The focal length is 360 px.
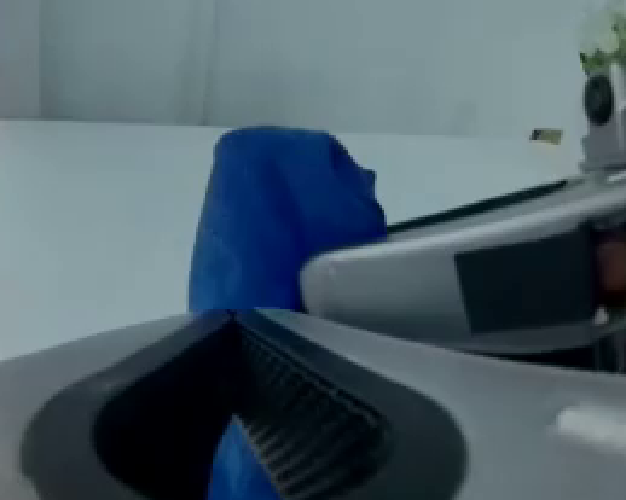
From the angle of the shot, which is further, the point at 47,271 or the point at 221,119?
the point at 221,119

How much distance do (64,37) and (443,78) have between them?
0.800m

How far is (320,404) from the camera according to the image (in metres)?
0.081

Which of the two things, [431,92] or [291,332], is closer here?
[291,332]

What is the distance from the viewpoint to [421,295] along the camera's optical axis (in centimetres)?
9.3

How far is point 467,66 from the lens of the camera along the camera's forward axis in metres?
0.803

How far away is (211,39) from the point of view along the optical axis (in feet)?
1.661

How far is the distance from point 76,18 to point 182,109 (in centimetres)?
23.8

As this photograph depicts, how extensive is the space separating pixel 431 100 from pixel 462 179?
391 millimetres

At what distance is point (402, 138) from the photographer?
617 mm

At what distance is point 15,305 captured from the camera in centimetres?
18.2

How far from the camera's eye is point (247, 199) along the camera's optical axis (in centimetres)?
12.0

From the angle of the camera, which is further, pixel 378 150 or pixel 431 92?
pixel 431 92

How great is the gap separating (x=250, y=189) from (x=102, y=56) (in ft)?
1.684

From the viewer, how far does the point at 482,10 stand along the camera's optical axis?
0.726m

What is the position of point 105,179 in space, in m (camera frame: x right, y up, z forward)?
(-0.203, 0.060, 0.318)

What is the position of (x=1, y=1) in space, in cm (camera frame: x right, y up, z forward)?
(-43.2, 32.1, 30.3)
